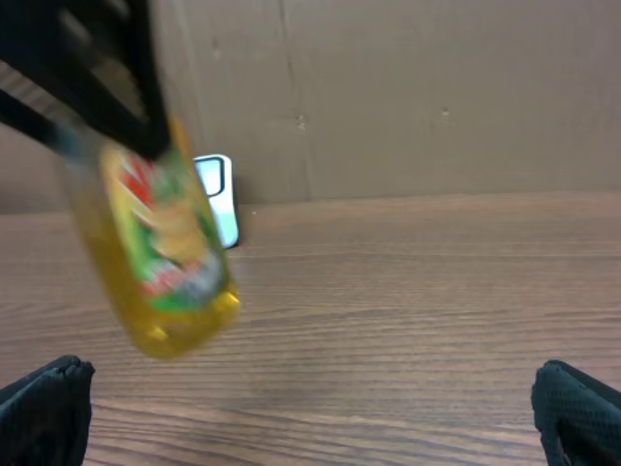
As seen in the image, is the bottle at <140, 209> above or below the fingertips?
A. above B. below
A. above
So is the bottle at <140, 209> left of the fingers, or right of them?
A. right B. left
B. left
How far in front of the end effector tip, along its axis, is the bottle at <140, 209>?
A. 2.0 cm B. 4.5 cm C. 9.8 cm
C. 9.8 cm
